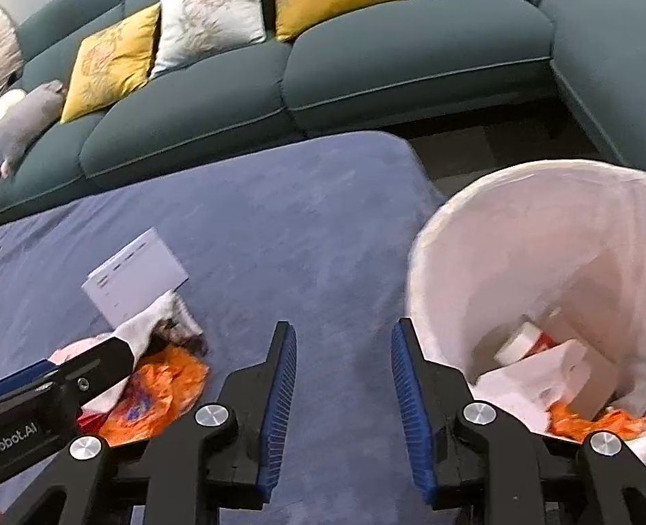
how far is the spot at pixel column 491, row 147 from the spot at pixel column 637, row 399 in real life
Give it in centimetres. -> 98.9
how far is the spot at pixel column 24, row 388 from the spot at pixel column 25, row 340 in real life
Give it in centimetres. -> 54.3
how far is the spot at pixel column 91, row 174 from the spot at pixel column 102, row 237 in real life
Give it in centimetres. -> 70.7
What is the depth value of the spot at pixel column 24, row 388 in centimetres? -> 11.1
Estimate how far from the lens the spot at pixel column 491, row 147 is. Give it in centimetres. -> 114.4
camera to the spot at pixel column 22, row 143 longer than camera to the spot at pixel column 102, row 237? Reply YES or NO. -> YES
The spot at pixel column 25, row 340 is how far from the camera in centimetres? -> 51.8
